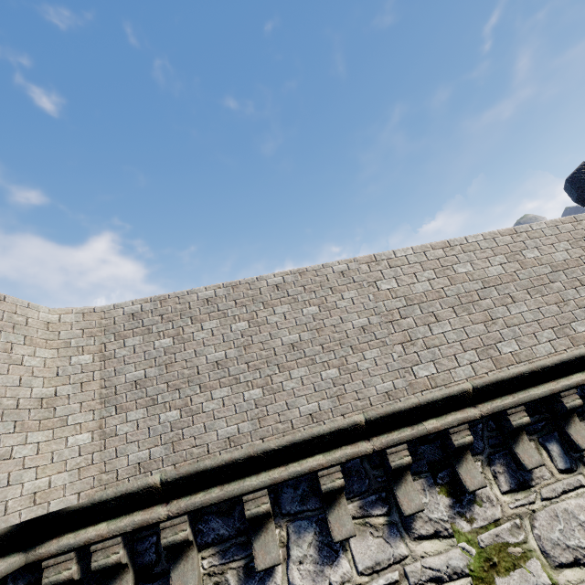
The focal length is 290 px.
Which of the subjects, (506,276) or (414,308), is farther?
(506,276)

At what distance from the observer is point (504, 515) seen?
4.16 metres

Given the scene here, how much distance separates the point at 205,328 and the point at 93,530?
2657 millimetres

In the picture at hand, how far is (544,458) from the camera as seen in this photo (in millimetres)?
4520

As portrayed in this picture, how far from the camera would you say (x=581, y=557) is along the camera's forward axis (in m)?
4.02

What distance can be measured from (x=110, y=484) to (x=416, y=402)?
4.10 m

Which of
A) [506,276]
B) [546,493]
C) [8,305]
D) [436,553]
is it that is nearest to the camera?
[8,305]

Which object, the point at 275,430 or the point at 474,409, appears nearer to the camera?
the point at 275,430

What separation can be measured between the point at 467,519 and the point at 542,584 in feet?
3.64

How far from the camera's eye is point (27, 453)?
10.9 feet

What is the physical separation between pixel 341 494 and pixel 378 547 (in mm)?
814

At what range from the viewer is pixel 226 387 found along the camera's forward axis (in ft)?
13.5

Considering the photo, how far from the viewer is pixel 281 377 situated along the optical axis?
423 cm

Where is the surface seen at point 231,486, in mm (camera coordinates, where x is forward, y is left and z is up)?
(3711, 771, -2464)

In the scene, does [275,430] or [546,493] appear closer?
[275,430]

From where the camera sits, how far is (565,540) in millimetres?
4090

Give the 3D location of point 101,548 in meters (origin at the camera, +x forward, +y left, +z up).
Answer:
(3.37, 2.20, -2.96)

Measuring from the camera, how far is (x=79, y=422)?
3.72 metres

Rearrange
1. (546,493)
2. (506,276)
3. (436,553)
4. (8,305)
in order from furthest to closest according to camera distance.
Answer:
1. (506,276)
2. (546,493)
3. (436,553)
4. (8,305)

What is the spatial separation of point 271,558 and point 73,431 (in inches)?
115

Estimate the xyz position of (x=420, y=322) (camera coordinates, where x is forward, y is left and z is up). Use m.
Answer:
(4.78, -2.08, -0.49)

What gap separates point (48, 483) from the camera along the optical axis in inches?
132

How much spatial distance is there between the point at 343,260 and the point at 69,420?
4549 millimetres
